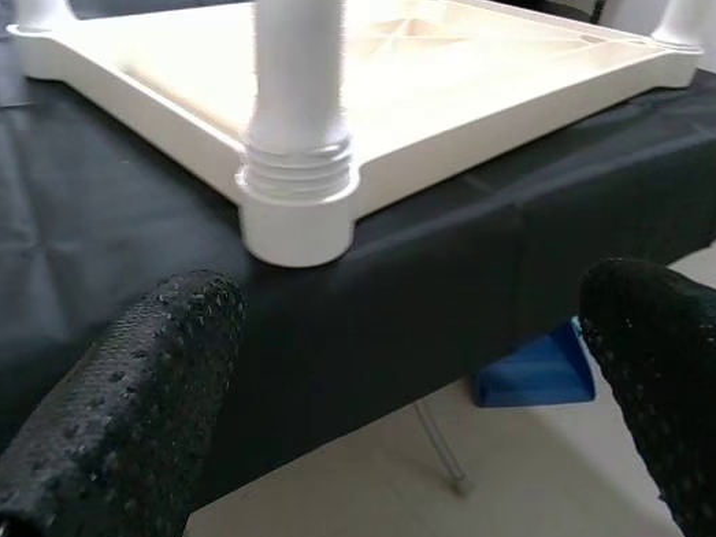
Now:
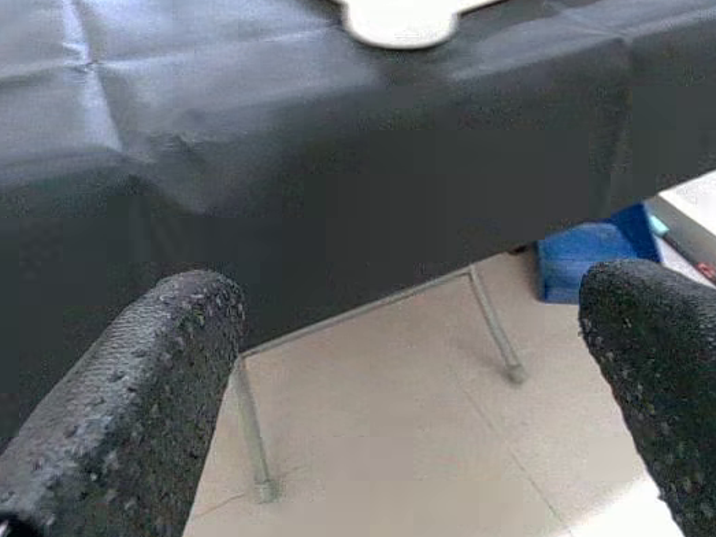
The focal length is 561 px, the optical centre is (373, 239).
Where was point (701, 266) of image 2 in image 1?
hidden
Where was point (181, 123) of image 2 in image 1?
hidden
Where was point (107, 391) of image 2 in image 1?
on the gripper
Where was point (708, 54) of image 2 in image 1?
[588, 208]
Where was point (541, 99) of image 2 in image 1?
[450, 258]
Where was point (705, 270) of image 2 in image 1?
hidden
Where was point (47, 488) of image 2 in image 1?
on the gripper
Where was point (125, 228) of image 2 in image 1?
hidden
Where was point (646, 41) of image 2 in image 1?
[536, 203]
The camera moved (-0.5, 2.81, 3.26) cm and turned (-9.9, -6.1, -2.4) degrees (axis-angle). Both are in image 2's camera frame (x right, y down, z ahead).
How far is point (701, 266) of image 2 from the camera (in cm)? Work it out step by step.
In image 1: hidden, so can't triangulate
Depth ≈ 116.3 cm
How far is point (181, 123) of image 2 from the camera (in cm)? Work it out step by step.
In image 1: hidden, so can't triangulate
Depth ≈ 22.4 cm
